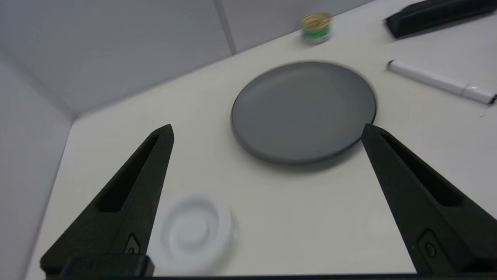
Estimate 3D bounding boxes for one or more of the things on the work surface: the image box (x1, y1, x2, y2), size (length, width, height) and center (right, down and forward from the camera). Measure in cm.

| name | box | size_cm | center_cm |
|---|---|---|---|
| gray round plate | [231, 62, 377, 164] | [21.5, 20.9, 2.0] | [8.1, -4.9, 40.4] |

